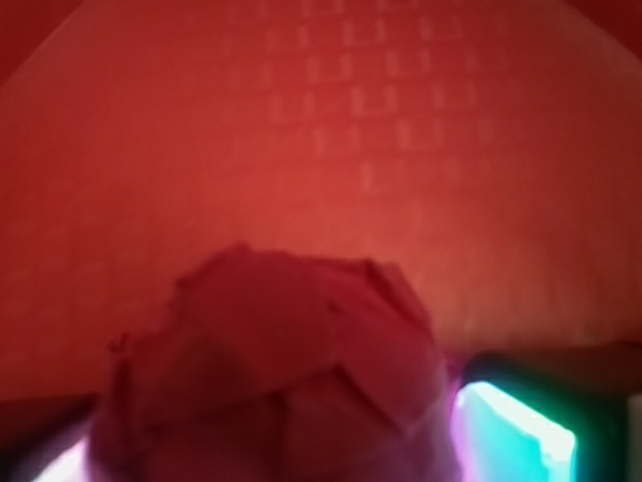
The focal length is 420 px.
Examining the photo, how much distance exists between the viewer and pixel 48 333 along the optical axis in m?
0.073

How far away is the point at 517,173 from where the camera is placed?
0.264ft

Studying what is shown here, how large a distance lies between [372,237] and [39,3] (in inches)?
3.35

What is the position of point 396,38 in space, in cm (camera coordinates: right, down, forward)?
(1.5, -4.1, 8.6)

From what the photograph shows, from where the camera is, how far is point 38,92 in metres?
0.083

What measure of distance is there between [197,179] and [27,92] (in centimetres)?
4.3

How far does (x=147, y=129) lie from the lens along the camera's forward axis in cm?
8.1

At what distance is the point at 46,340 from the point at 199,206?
3.8 centimetres

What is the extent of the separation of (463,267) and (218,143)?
0.052m

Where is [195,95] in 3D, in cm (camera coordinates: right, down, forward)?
(-2.5, -2.9, 8.2)

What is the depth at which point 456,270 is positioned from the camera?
0.076 m

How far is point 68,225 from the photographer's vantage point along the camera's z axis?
3.04 inches

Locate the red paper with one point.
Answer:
(274, 432)

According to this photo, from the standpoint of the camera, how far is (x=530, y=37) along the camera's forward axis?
0.087 metres

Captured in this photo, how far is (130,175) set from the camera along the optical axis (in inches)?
3.12
